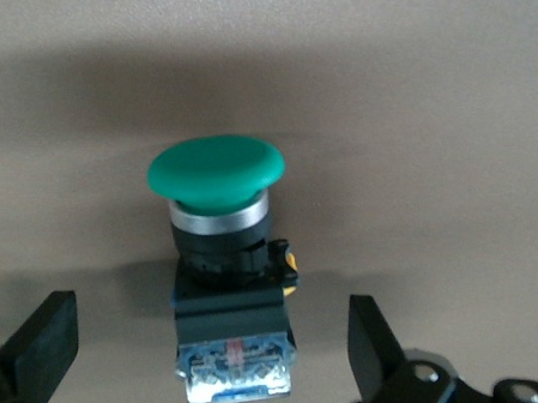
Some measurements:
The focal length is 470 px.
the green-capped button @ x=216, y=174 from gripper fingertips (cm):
6.1
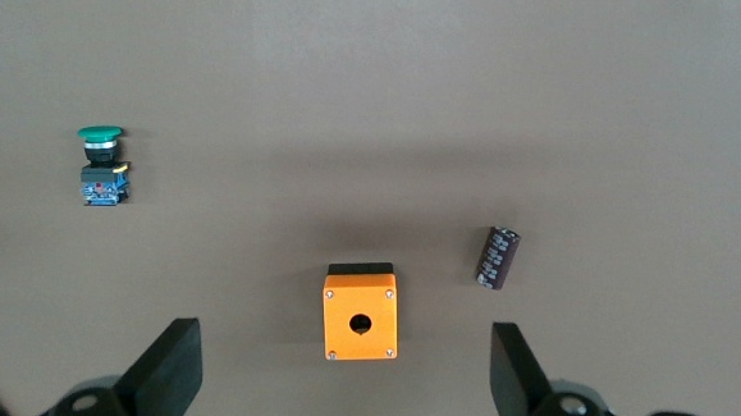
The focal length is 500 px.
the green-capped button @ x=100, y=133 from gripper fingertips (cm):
42.9
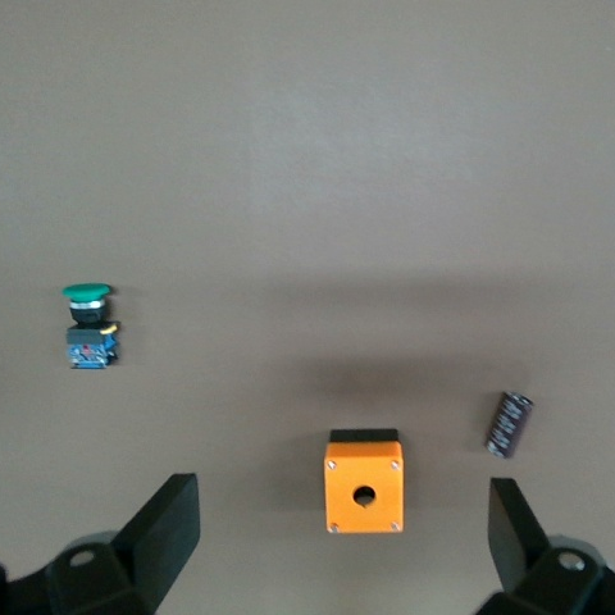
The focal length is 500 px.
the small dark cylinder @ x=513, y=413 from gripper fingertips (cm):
36.4
